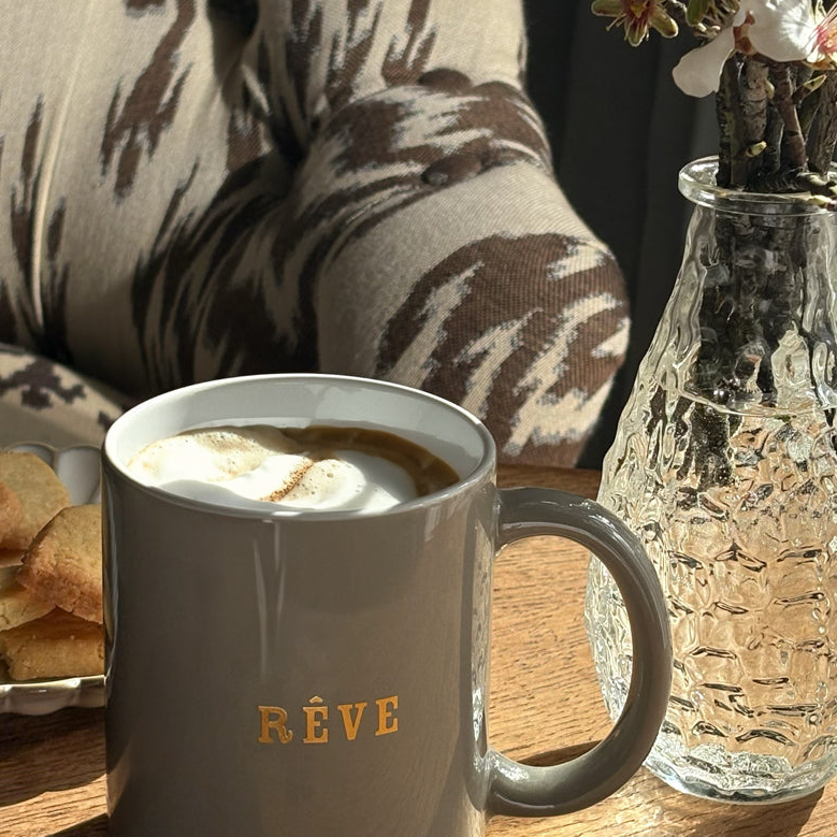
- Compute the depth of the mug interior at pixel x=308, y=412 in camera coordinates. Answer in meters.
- Around 0.528 m.
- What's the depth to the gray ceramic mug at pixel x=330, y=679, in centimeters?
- Around 47.2 cm.
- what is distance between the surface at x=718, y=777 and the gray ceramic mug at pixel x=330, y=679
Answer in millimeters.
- Around 122 mm.
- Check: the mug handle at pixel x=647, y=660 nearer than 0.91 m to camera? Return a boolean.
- True
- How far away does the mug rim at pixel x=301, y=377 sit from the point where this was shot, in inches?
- Around 20.8 in.
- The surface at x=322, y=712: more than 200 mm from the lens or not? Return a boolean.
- True
